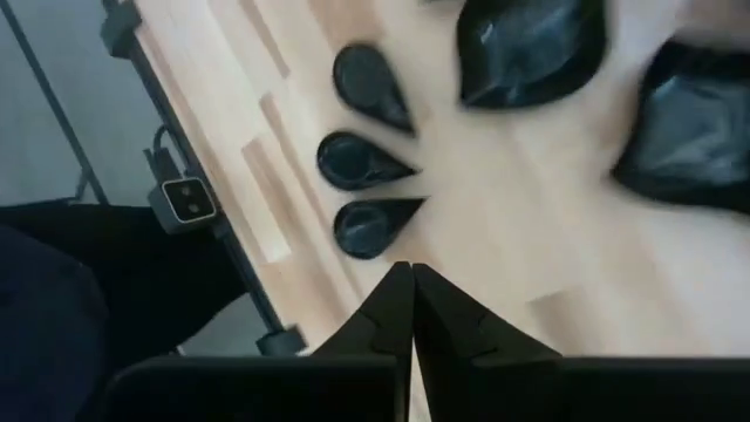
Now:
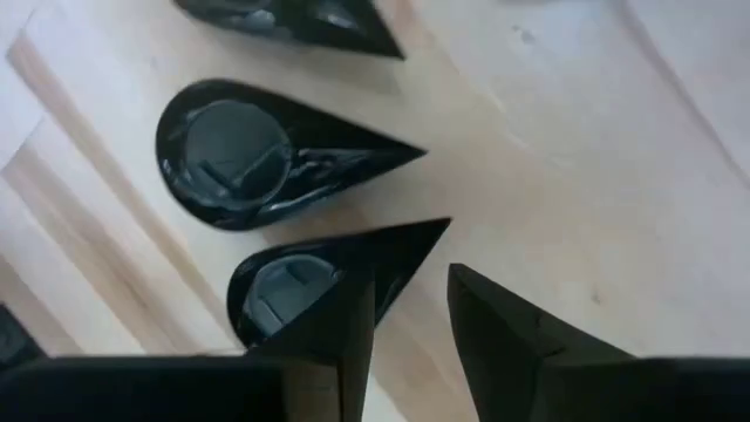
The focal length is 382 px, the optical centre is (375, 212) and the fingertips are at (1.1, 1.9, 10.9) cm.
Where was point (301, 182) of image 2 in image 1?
[374, 176]
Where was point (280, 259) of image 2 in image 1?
[360, 207]
